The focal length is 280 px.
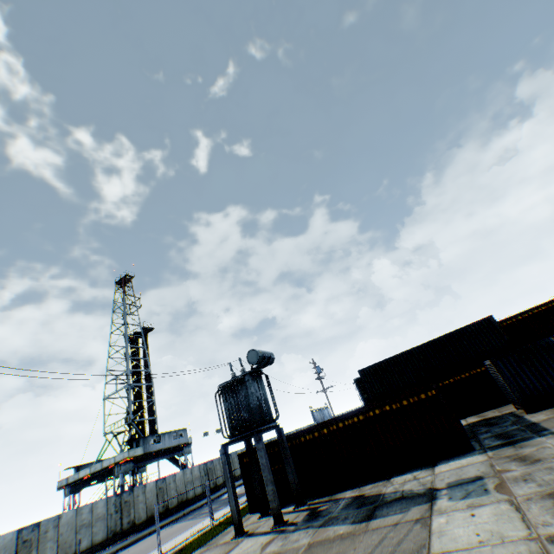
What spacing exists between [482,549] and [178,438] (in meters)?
38.8

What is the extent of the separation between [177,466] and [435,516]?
4569 centimetres

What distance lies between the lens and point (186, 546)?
13.7 metres

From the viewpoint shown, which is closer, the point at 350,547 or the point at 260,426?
the point at 350,547

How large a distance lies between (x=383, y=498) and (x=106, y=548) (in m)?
25.2

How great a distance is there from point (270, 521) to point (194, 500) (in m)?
23.7

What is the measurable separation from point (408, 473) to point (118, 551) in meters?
22.1

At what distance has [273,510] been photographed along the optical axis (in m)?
11.8

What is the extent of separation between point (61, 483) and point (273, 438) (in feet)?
96.1

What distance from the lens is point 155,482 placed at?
91.2 feet

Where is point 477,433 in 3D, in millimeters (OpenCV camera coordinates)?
(10580, 8249, 14625)

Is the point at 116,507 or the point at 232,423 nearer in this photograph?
the point at 232,423

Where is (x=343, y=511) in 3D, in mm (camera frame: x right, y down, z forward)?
(2501, 8843, 10461)

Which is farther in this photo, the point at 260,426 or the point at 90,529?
the point at 90,529

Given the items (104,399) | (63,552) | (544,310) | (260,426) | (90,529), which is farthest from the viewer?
(104,399)

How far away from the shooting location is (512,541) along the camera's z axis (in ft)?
17.5

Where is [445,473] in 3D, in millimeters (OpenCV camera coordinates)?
(6354, 7399, 10453)

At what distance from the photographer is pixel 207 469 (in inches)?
1321

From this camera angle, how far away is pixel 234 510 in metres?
12.6

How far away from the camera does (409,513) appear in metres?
8.16

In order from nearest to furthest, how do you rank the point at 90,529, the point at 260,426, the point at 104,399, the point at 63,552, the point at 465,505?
the point at 465,505 → the point at 260,426 → the point at 63,552 → the point at 90,529 → the point at 104,399

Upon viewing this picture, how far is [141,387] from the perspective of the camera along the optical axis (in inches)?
1725

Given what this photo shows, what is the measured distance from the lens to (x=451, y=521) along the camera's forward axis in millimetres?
6879
